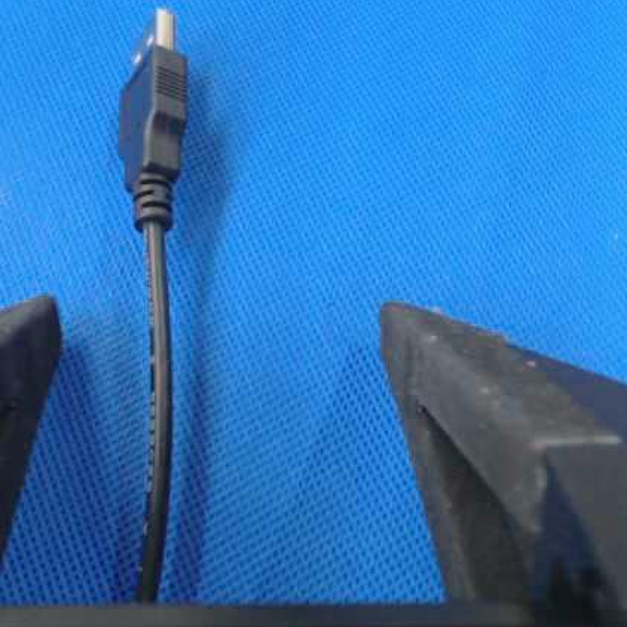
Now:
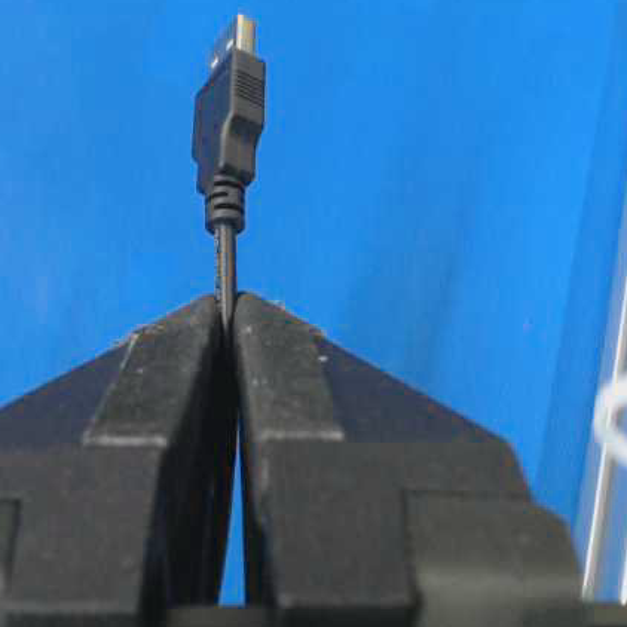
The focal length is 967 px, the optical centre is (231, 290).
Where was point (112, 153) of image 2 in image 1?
[72, 25]
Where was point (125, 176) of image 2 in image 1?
[90, 51]
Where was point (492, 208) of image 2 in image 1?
[558, 74]
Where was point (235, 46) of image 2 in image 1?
moved
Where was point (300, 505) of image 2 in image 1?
on the gripper
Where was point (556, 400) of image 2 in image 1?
out of view
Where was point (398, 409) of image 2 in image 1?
on the gripper
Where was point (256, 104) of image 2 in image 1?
moved
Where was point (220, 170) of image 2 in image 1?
moved
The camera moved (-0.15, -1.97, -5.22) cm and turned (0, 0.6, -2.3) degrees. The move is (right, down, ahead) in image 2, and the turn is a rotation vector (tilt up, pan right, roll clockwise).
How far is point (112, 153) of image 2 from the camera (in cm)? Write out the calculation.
Same point in image 1: (72, 25)
Lens distortion: small
With the camera's turn undone = (72, 25) rotated by (0, -0.6, 2.3) degrees = (72, 18)
Shift in y = 18 - 153 = -135 px
Pixels from centre = 18 - 290 = -272 px
Depth = (focal length × move down - pixels from centre × move ahead) / shift = (967 × (-1.97) - (-272) × (-5.22)) / (-135) = (-1904.99 - 1419.84) / (-135) = -3324.83 / (-135) = 24.6 cm
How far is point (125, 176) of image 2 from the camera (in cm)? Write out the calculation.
Same point in image 1: (90, 51)
Lens distortion: small
With the camera's turn undone = (90, 51) rotated by (0, -0.6, 2.3) degrees = (89, 45)
Shift in y = 45 - 176 = -131 px
Pixels from centre = 45 - 290 = -245 px
Depth = (focal length × move down - pixels from centre × move ahead) / shift = (967 × (-1.97) - (-245) × (-5.22)) / (-131) = (-1904.99 - 1278.9) / (-131) = -3183.89 / (-131) = 24.3 cm
